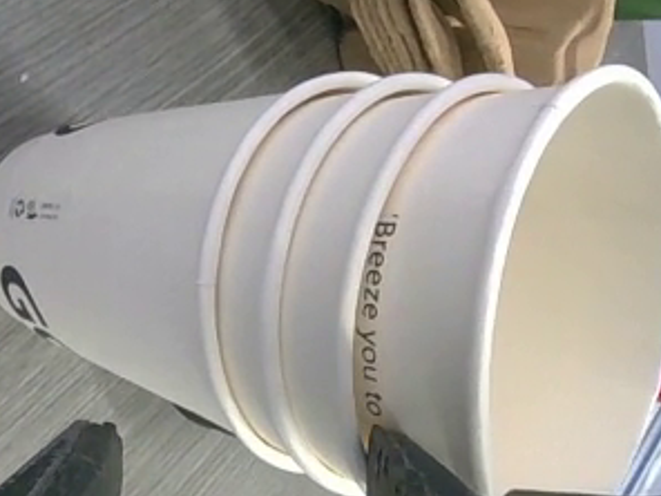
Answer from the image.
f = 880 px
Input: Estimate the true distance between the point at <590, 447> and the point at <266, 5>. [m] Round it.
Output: Approximately 0.20 m
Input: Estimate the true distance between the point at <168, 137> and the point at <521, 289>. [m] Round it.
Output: Approximately 0.08 m
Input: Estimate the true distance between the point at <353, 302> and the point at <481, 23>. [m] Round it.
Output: Approximately 0.17 m
